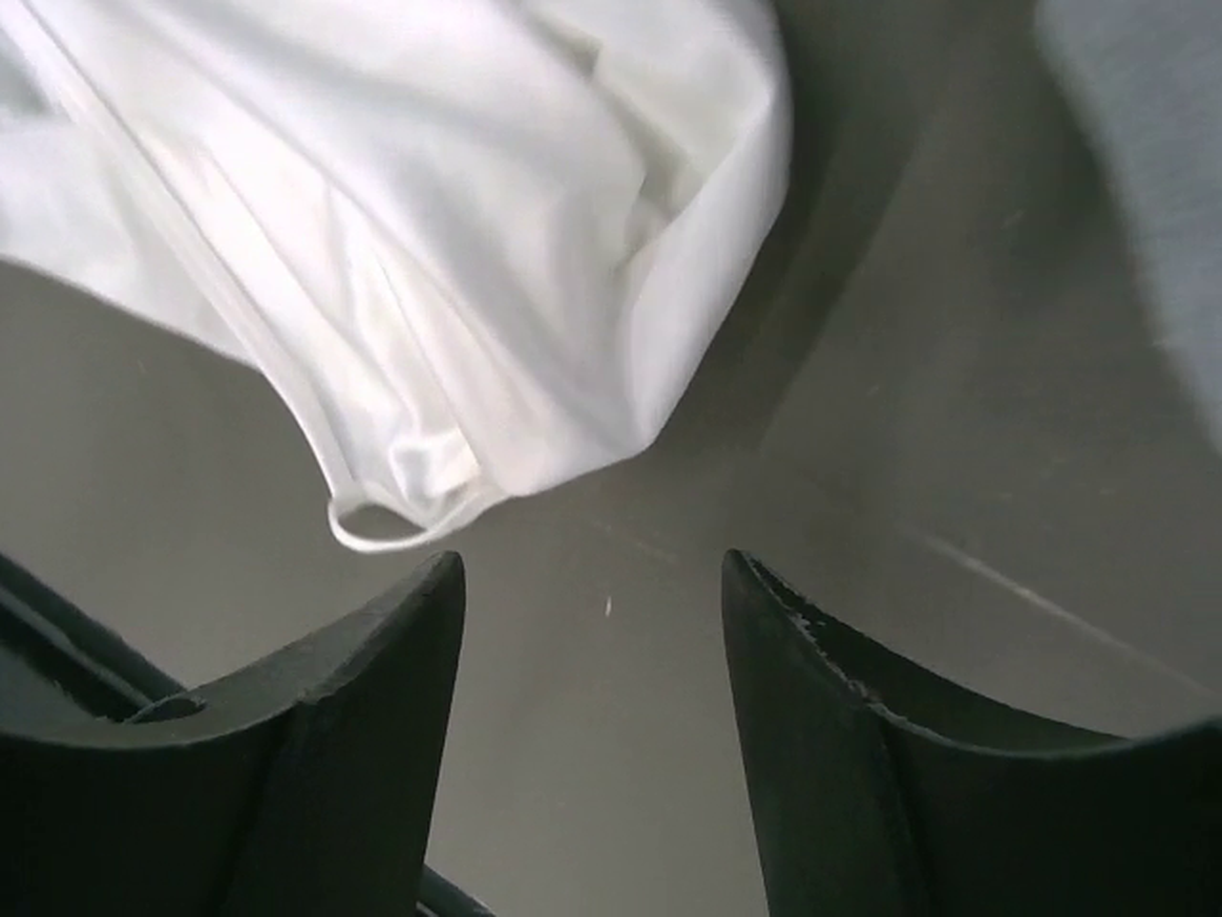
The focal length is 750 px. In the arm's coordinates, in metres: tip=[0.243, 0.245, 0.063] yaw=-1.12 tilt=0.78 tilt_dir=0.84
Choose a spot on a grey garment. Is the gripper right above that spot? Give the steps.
Grey garment: at (1135, 62)
Where the gripper would land: (665, 510)
Error right in the picture: about 0.079 m
Error up in the picture: about 0.078 m
Picture right, in the arm's axes = (cos(yaw), sin(yaw)) = (cos(-1.12), sin(-1.12)) = (0.436, -0.900)
Picture up, in the arm's axes = (-sin(yaw), cos(yaw)) = (0.900, 0.436)
Move = error right * picture right + error up * picture up = 0.079 * (0.436, -0.900) + 0.078 * (0.900, 0.436) = (0.105, -0.037) m
Goal = tip + move = (0.243, 0.245) + (0.105, -0.037) = (0.348, 0.208) m
Length of the move = sqrt(0.105^2 + (-0.037)^2) = 0.111 m
Lined up (within 0.02 m)? 0.111 >= 0.02, so no
